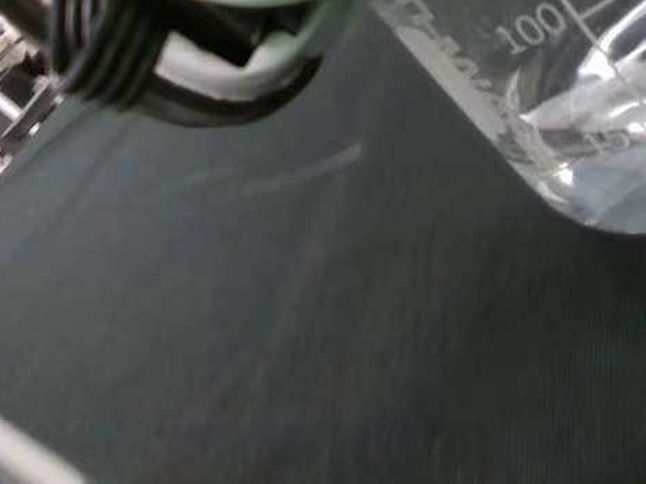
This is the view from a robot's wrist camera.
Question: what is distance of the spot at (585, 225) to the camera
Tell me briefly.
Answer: 13.4 centimeters.

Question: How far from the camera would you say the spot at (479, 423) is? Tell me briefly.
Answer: Around 12.0 centimeters.

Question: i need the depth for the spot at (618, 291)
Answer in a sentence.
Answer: The depth is 11.9 centimeters.

